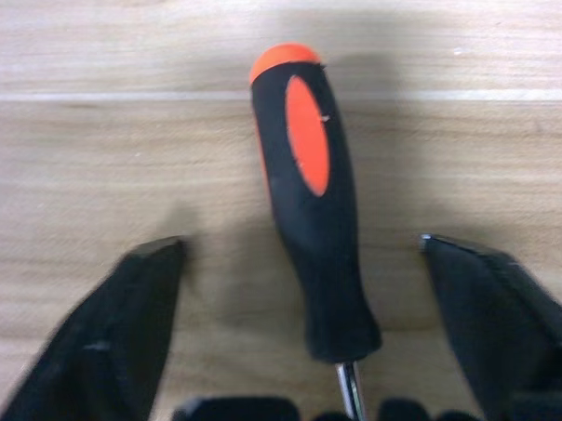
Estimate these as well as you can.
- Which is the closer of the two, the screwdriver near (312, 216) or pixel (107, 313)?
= pixel (107, 313)
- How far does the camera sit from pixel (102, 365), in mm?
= 61
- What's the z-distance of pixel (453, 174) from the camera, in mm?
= 116
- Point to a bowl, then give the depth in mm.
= Not in frame.
